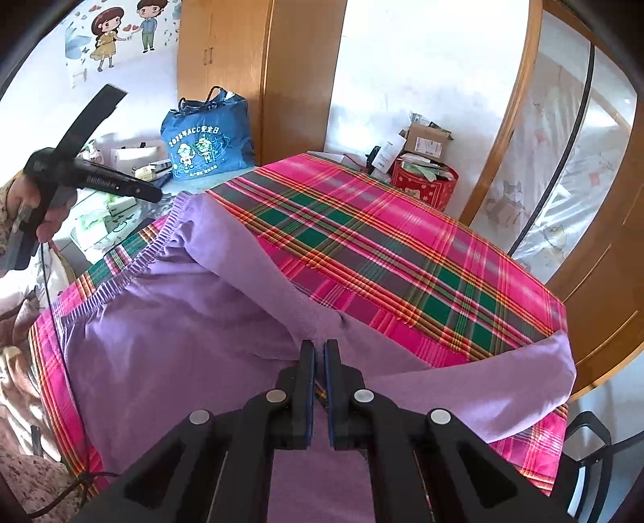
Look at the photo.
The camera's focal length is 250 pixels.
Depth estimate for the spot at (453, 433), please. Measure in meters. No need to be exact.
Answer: roughly 0.06 m
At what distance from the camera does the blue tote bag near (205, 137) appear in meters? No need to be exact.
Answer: roughly 0.61 m
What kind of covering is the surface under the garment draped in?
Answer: It is covered with a colorful plaid cloth.
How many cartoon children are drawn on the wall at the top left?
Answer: There are two cartoon children on the wall.
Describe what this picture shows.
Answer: A gripper camera looks down at a purple garment spread on a plaid-covered table, with a person's hand holding a black device at the left and bags, boxes and wooden furniture in the background.
